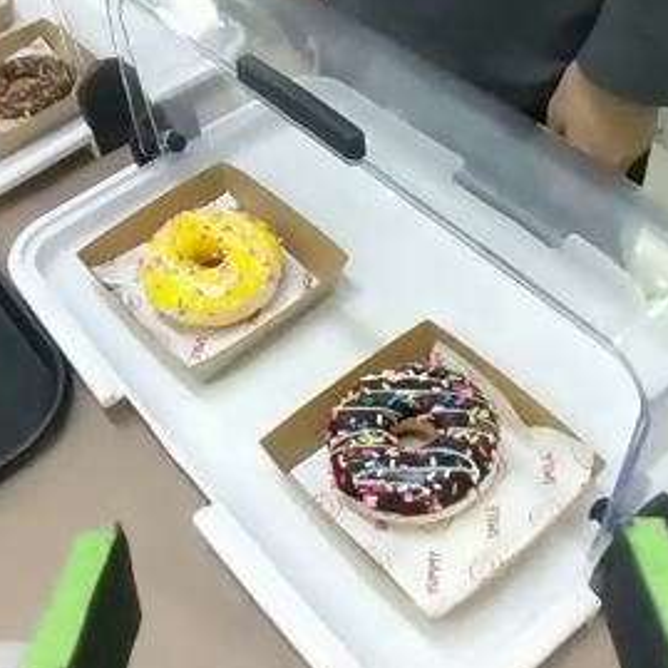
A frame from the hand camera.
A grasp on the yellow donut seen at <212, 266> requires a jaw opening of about 4 inches.
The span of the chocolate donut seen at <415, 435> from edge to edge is 4 inches.
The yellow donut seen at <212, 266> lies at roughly 24 inches from the camera.
